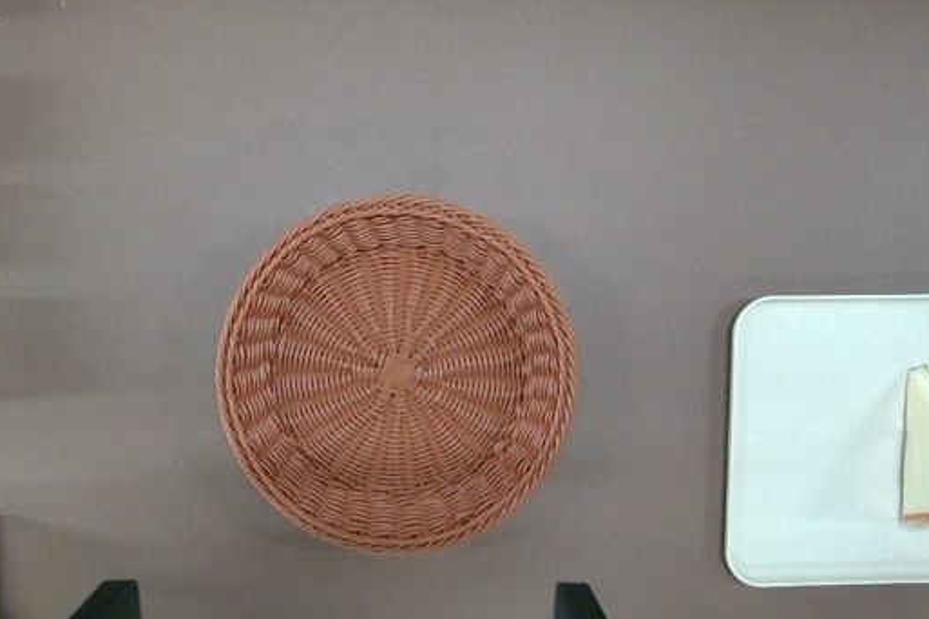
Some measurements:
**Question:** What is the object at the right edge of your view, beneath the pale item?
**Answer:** It is a white tray with rounded corners.

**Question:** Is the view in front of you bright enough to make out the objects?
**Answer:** Yes, it's evenly lit and clear.

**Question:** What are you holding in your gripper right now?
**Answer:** Nothing; the gripper is empty.

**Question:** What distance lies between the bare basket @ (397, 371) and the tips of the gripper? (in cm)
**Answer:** 45.0cm

